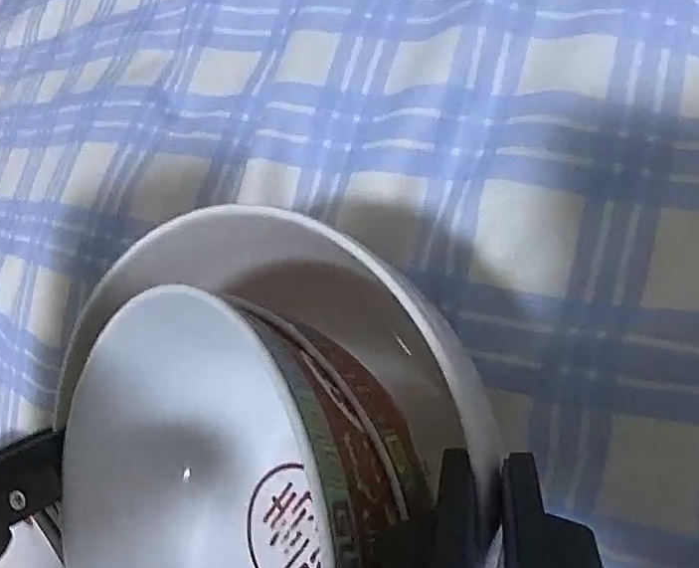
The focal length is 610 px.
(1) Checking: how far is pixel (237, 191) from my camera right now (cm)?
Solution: approx. 21.4 cm
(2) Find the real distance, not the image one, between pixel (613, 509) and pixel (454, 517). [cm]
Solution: approx. 6.2 cm
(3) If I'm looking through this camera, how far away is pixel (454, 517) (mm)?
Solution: approx. 93 mm
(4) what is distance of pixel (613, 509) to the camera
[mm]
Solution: approx. 131 mm
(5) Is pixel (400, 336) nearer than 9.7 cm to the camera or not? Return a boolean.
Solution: false
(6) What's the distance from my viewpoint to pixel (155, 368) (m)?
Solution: approx. 0.161 m
